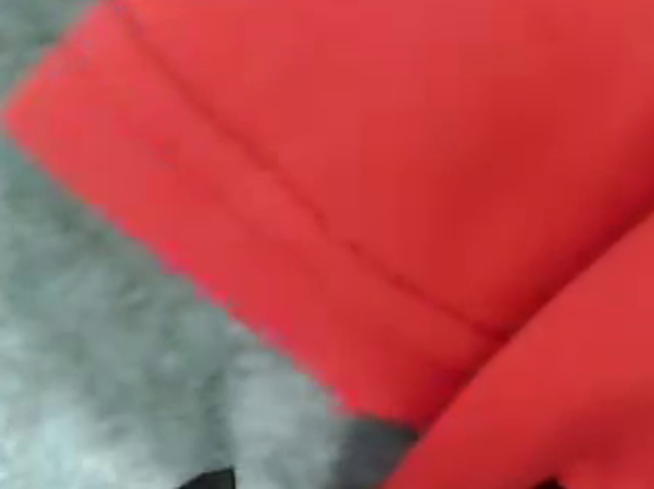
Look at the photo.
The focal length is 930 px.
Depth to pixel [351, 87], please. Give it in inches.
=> approximately 4.2 in
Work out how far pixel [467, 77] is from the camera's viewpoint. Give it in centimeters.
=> approximately 10.9 cm
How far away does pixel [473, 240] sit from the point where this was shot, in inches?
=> approximately 4.5 in
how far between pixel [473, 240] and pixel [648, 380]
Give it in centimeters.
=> approximately 2.6 cm
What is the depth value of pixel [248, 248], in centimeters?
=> approximately 11.1 cm
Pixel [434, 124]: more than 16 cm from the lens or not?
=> no
